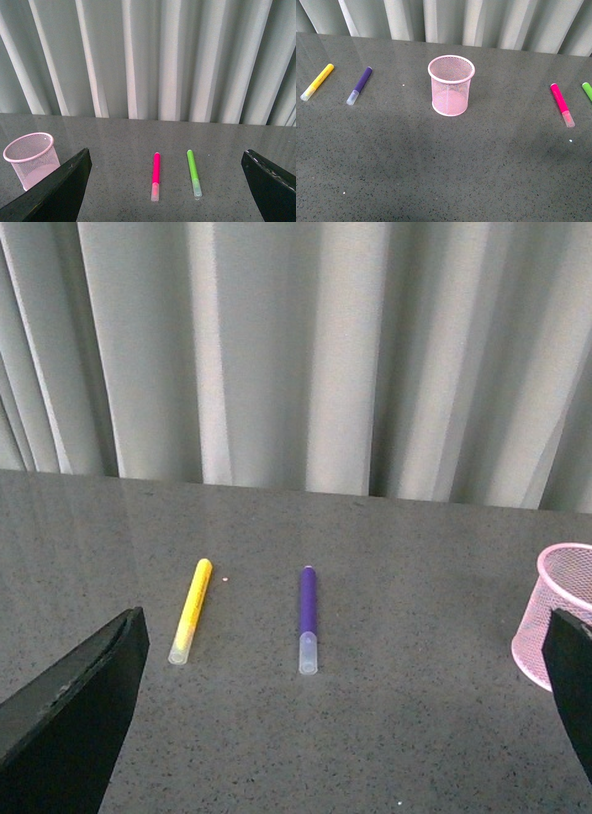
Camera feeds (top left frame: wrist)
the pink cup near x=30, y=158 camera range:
32.3 centimeters
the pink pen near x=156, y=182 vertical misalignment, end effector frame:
26.7 centimeters down
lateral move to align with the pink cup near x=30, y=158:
21.6 centimeters to the left
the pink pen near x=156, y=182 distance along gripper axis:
19.9 centimeters
